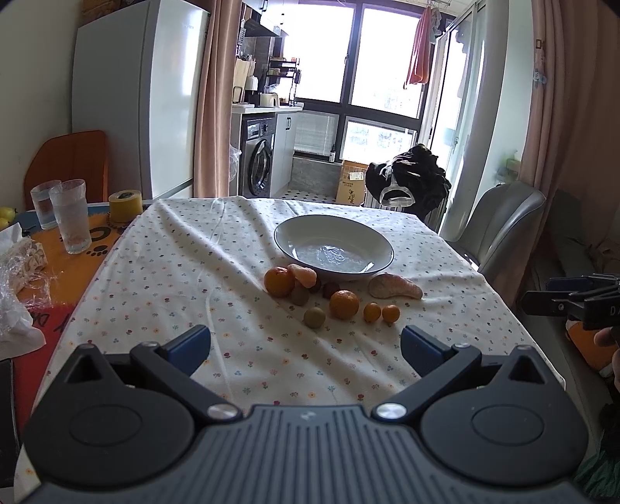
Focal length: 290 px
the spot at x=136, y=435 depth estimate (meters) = 0.04
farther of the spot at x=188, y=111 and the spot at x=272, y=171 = spot at x=272, y=171
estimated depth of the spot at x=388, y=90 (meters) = 2.49
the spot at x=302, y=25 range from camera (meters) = 2.32
